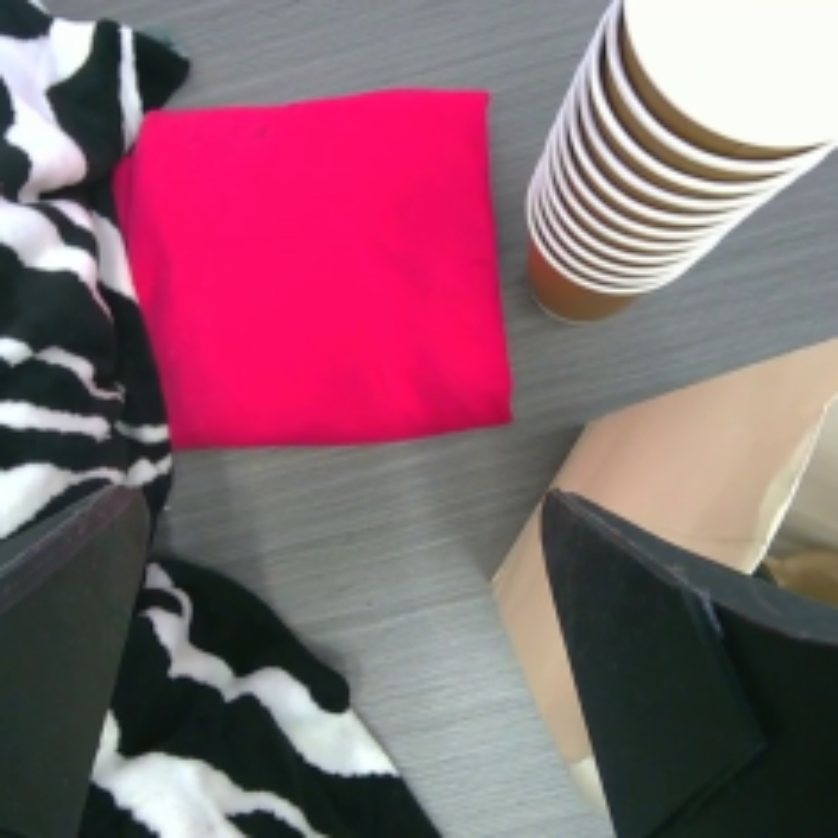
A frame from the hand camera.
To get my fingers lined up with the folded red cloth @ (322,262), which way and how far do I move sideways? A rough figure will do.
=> 16 millimetres to the left.
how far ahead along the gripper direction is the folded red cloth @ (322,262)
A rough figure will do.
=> 255 millimetres.
